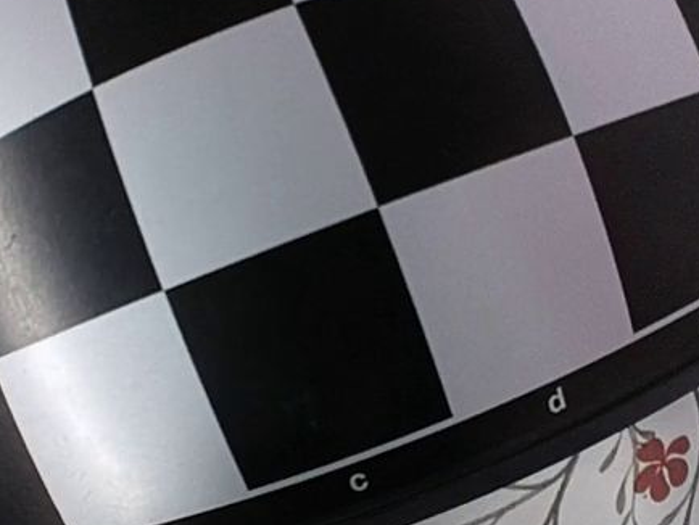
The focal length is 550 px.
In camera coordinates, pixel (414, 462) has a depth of 8.8 centimeters.
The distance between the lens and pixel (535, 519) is 9.5 centimeters.
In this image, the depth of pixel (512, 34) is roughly 8.7 centimeters.
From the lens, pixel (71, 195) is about 8.3 centimeters away.
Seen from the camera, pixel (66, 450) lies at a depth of 8.4 centimeters.
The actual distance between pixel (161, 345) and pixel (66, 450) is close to 2.8 centimeters.
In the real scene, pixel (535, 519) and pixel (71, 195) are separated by 10.4 centimeters, point to point.
